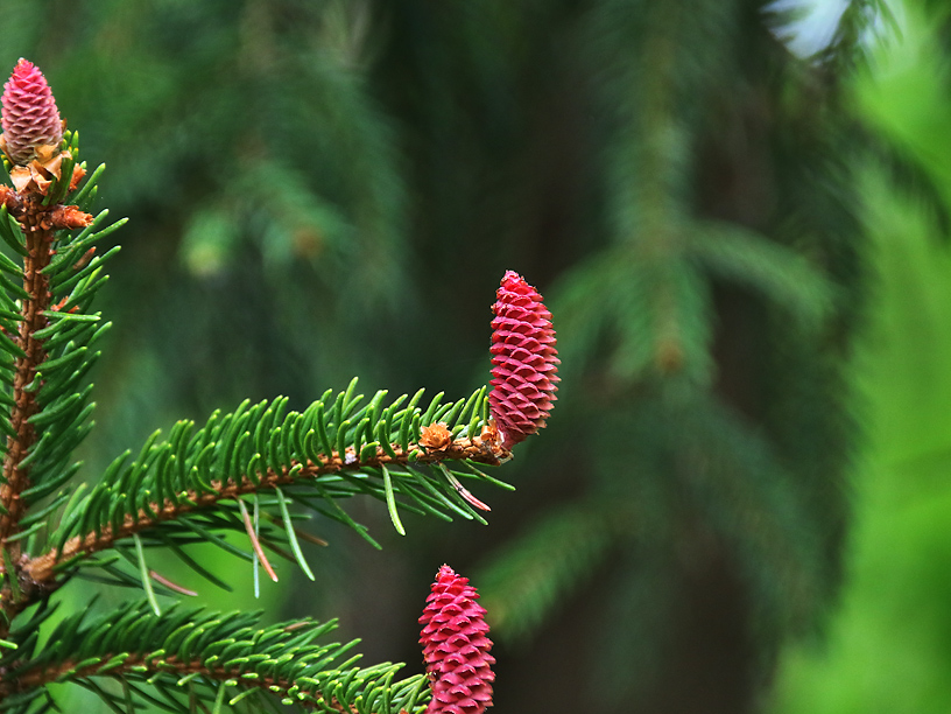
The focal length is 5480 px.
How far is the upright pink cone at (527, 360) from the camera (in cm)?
136.7
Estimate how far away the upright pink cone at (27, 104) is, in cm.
136.6
